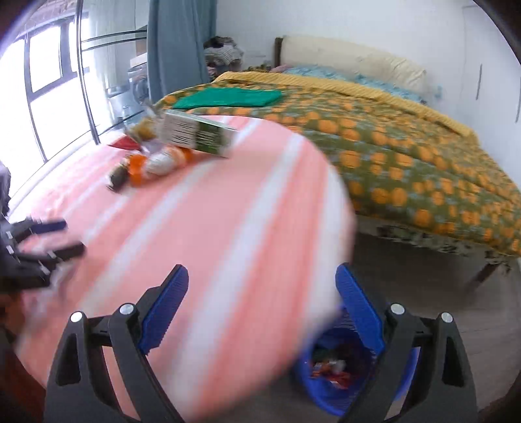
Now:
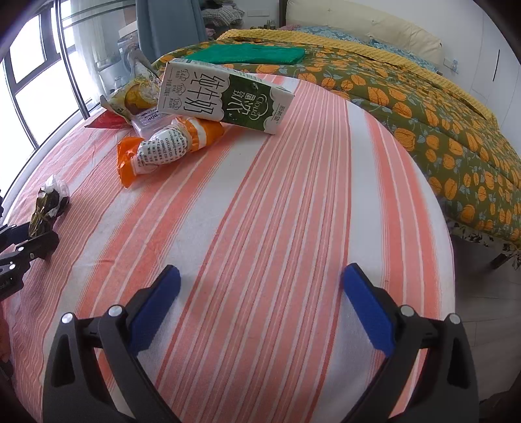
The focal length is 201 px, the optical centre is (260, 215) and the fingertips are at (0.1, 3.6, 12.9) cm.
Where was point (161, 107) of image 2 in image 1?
[160, 139]
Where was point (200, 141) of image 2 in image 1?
[181, 161]
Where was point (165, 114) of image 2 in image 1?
[162, 143]
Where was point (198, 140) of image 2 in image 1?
[180, 161]
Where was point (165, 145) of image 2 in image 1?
[161, 163]
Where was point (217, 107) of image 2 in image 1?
[191, 140]
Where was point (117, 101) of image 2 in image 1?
[134, 132]
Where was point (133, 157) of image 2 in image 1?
[141, 168]
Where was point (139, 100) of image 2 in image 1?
[148, 133]
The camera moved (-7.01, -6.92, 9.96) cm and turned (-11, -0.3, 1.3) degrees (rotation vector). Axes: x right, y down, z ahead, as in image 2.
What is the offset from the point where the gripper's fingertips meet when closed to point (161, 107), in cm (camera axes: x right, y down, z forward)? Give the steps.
Same point in image 1: (160, 139)
Lens distortion: large, but it mostly cancels out here
Without the rotation = (160, 139) rotated by (11, 0.3, -1.3) degrees = (149, 94)
Parallax in y = 94 - 107 = -13 px
Pixels from centre = 94 - 215 = -121 px
Depth = (focal length * move down - pixels from centre * move ahead) / parallax = (201 * (-6.92) - (-121) * 9.96) / (-13) = (-1390.92 - (-1205.16)) / (-13) = -185.76 / (-13) = 14.3 cm
Right of the camera ~ -8.8 cm
Down from the camera ~ -9.5 cm
Offset = (right, down, depth) - fingertips = (-8.8, -9.5, 14.3) - (0.1, 3.6, 12.9) = (-8.9, -13.1, 1.4) cm
Between the fingers? no
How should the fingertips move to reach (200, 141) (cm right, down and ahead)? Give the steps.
Same point in image 1: (181, 161)
Lens distortion: too large to triangulate
Depth ~ 15.7 cm
Right of the camera ~ -5.1 cm
Down from the camera ~ -6.3 cm
Offset = (right, down, depth) - fingertips = (-5.1, -6.3, 15.7) - (0.1, 3.6, 12.9) = (-5.2, -9.9, 2.8) cm
Between the fingers? no
